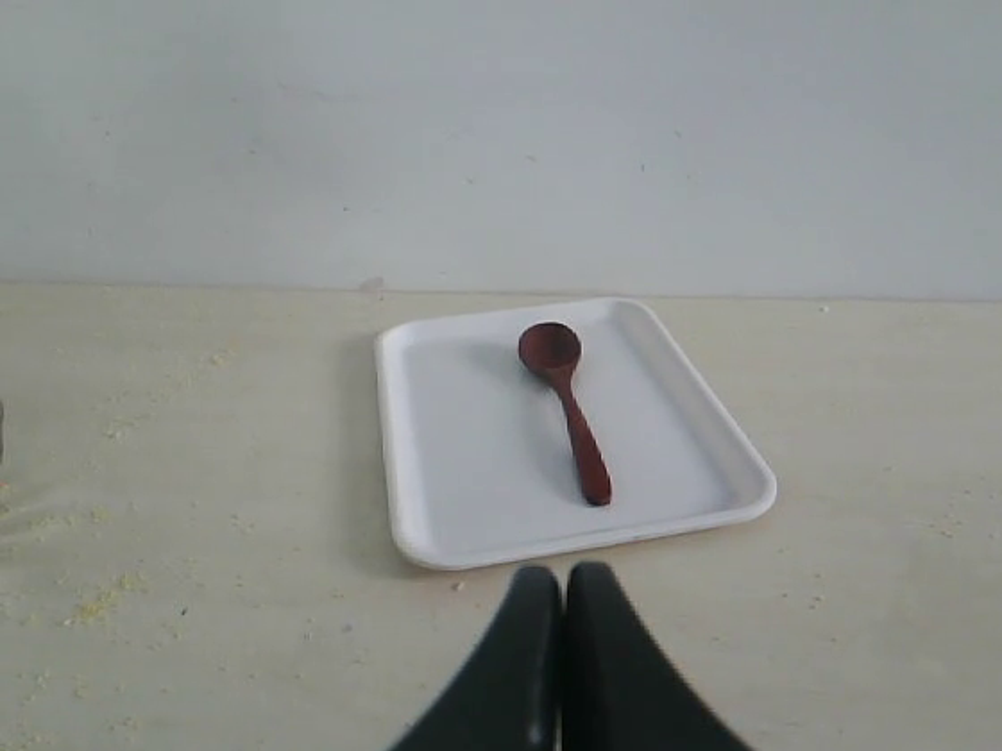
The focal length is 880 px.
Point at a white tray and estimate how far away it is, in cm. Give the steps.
Location: (475, 442)
Endpoints: (385, 452), (722, 406)
Apparent size = sqrt((722 - 385)**2 + (452 - 406)**2) = 340 px
Actual size ~ 19.7 cm
Depth = focal length * actual size / apparent size = 880 * 19.7 / 340 = 51.0 cm
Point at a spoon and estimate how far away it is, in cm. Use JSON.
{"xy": [546, 347], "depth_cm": 57.2}
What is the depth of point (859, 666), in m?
0.363
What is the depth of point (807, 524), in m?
0.441
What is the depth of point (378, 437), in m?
0.515
